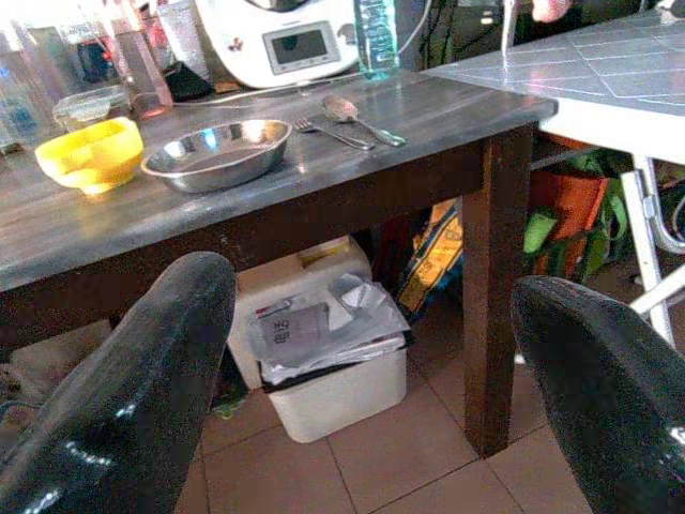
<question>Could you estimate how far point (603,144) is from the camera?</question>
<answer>0.453 metres</answer>
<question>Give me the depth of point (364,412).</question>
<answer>0.973 metres</answer>
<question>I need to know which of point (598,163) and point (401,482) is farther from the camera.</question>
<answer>point (598,163)</answer>
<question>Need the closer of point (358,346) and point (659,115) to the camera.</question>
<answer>point (659,115)</answer>
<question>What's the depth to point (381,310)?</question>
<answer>0.892 metres</answer>
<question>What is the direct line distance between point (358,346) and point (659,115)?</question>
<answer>0.603 metres</answer>
